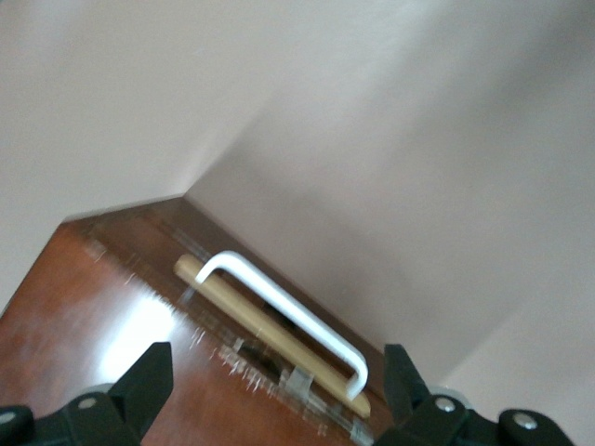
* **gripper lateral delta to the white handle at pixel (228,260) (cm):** left: 4.7
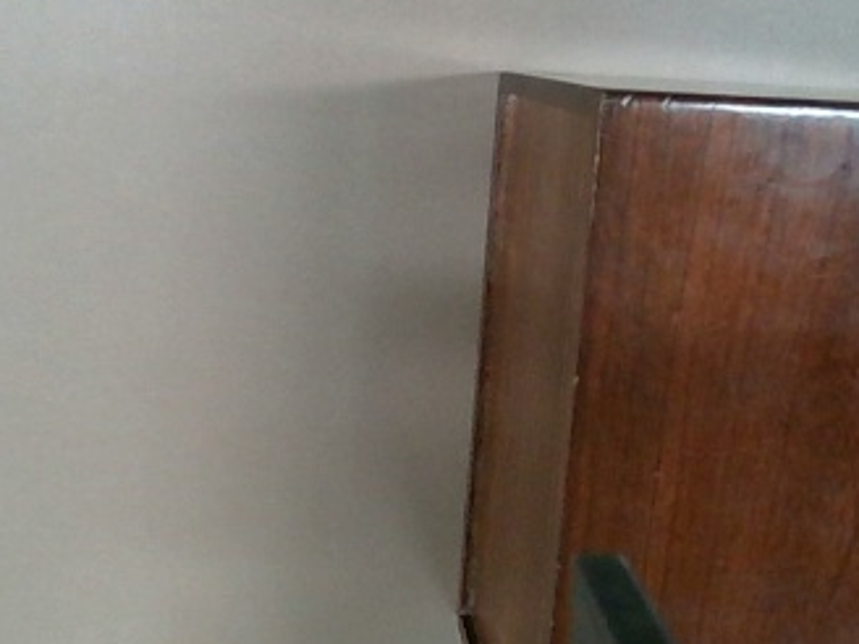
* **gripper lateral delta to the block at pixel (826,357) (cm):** right: 20.4
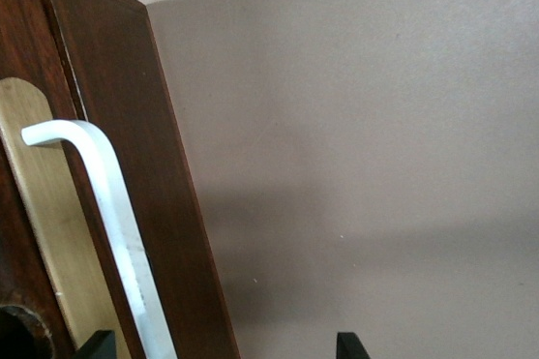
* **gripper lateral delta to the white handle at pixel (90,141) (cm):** left: 5.0
